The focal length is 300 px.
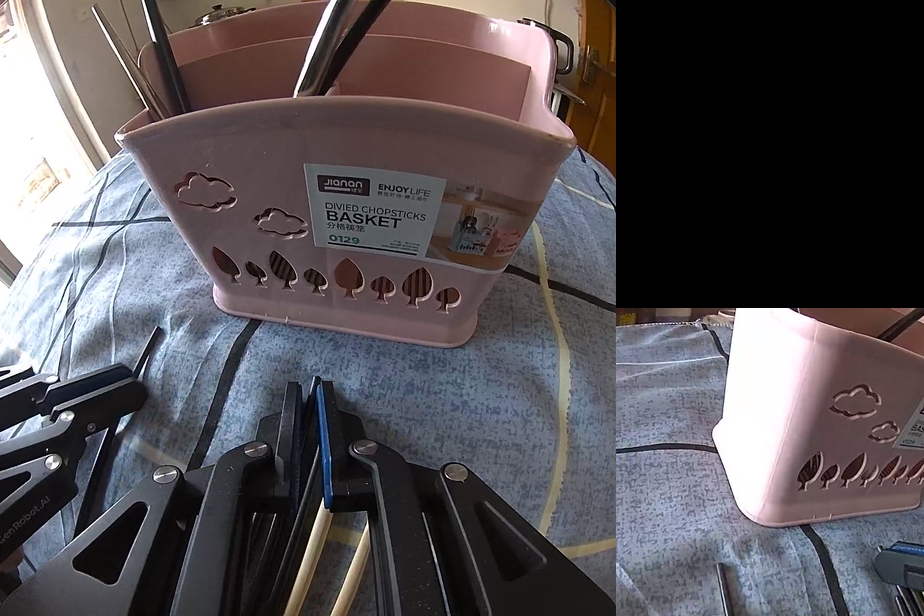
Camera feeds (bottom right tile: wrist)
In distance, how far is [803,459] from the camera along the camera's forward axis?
142mm

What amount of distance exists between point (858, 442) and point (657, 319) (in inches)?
54.27

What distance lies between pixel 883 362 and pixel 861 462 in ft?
0.20

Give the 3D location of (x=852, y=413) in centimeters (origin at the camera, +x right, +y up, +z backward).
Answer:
(3.6, 2.3, -13.0)

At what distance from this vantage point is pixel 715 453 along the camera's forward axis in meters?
0.20

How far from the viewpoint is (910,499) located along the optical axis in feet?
0.67

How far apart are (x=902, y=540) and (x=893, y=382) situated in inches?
4.21

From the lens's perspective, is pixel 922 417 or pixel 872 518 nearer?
pixel 922 417

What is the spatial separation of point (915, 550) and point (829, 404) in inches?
3.61

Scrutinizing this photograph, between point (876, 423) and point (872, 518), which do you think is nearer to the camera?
point (876, 423)

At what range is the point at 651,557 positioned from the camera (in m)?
0.13

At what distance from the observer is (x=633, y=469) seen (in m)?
0.17

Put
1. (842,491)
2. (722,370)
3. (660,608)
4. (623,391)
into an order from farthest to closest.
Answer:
(722,370), (623,391), (842,491), (660,608)

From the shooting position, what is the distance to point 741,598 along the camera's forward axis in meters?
0.12

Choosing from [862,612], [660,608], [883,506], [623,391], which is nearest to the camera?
[660,608]

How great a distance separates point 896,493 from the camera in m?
0.19

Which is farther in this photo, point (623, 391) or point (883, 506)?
point (623, 391)

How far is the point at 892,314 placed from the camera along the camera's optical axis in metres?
0.15

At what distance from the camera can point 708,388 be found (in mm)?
254

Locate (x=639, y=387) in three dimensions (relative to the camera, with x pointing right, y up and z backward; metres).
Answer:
(-0.108, 0.070, -0.239)

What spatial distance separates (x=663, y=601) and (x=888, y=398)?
0.13m

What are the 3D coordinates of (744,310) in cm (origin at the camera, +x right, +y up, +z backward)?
(-1.1, 8.3, -14.7)

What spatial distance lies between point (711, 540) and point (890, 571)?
9.7 cm
